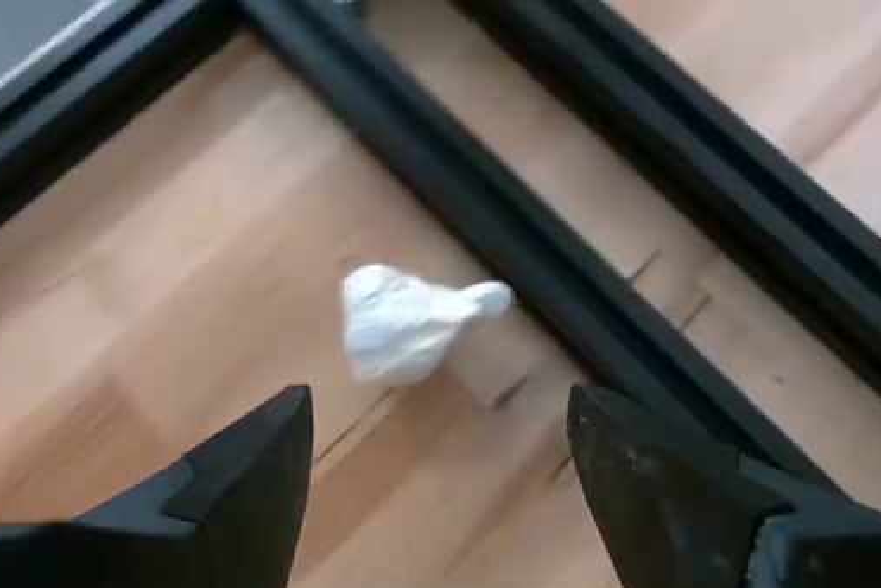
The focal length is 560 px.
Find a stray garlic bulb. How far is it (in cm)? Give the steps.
Pixel: (406, 320)
Endpoints: (416, 381), (429, 282)
Size in pixels = √((429 - 416)² + (381 - 282)²) = 100 px
True size ≈ 2.6 cm
Depth = focal length · true size / size in pixels = 560 · 2.6 / 100 = 14.6 cm
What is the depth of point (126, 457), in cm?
16.0
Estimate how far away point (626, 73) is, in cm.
16.3
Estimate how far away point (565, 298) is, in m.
0.149
